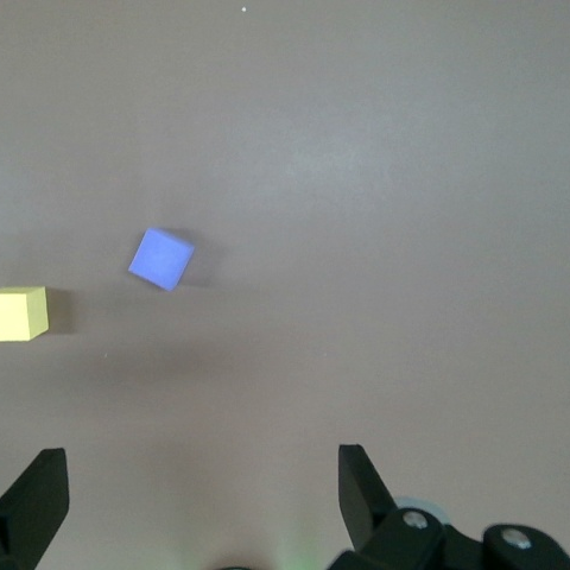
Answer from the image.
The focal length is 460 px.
| fingertips to the blue cube at (162,258) (inches; positive means right and down and forward) | (-3, -2, +16) |
